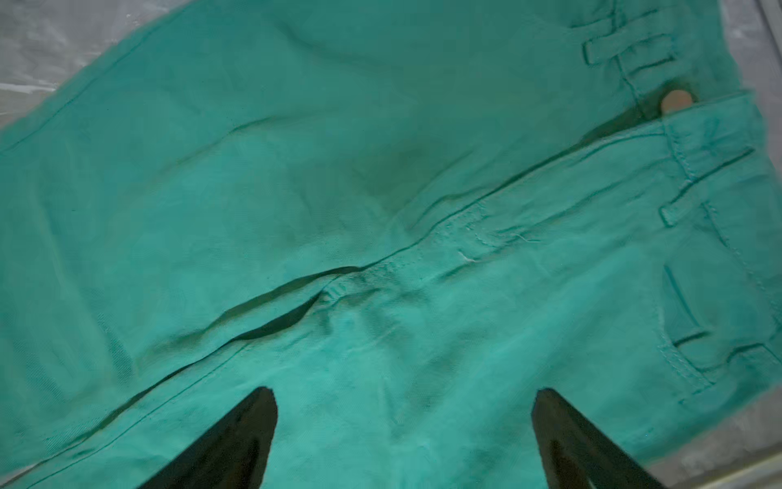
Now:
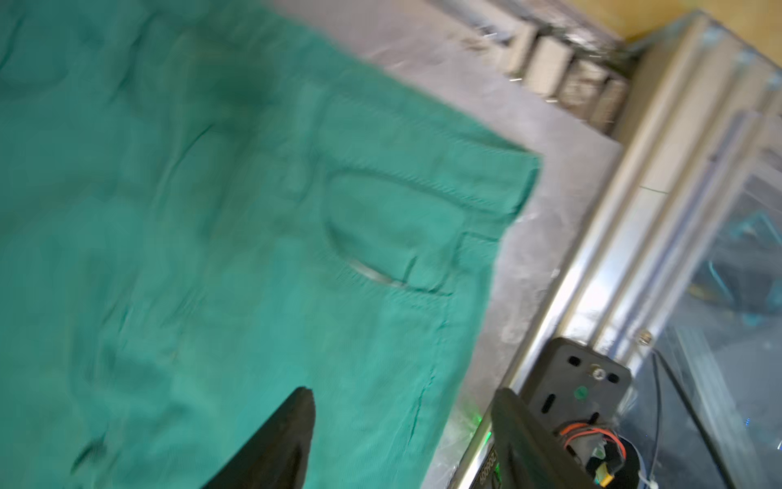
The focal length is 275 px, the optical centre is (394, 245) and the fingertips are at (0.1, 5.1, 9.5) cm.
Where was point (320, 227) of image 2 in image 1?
[664, 258]
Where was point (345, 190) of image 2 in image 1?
[698, 244]
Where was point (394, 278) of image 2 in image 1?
[669, 334]
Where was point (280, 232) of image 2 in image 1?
[636, 238]
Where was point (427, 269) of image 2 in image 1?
[709, 350]
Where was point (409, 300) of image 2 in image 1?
[674, 361]
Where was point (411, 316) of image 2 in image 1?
[667, 375]
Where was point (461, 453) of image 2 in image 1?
out of view
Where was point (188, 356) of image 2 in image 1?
[489, 272]
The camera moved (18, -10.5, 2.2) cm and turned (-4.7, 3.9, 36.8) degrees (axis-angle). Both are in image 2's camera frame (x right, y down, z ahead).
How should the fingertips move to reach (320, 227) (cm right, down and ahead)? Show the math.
In image 1: (664, 258)
Lens distortion: small
With the camera's turn undone = (664, 258) rotated by (4.7, -3.9, -36.8) degrees = (586, 84)
Parallax in x = 586 - 320 = 266 px
Pixels from centre = 586 - 394 = 192 px
Depth = (focal length × move right - pixels from centre × move ahead) / parallax = (275 × 18 - 192 × 2.2) / 266 = (4950 - 422.4) / 266 = 4527.6 / 266 = 17.0 cm
Right of the camera = (x - centre x) × depth / focal length = (320 - 394) × 17.0 / 275 = -4.6 cm
Down from the camera = (y - centre y) × depth / focal length = (227 - 245) × 17.0 / 275 = -1.1 cm
From the fingertips = (right, down, depth) - fingertips = (-4.6, -1.1, 17.0) - (0.1, 5.1, 9.5) = (-4.7, -6.2, 7.5) cm
Between the fingers? no
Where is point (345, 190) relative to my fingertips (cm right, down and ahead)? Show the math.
In image 1: (698, 244)
Lens distortion: small
With the camera's turn undone = (698, 244) rotated by (4.7, -3.9, -36.8) degrees = (604, 53)
Parallax in x = 604 - 345 = 259 px
Pixels from centre = 604 - 394 = 210 px
Depth = (focal length × move right - pixels from centre × move ahead) / parallax = (275 × 18 - 210 × 2.2) / 259 = (4950 - 462) / 259 = 4488 / 259 = 17.3 cm
Right of the camera ≈ -3.1 cm
Down from the camera ≈ -3.3 cm
From the fingertips = (right, down, depth) - fingertips = (-3.1, -3.3, 17.3) - (0.1, 5.1, 9.5) = (-3.2, -8.4, 7.8) cm
Between the fingers? no
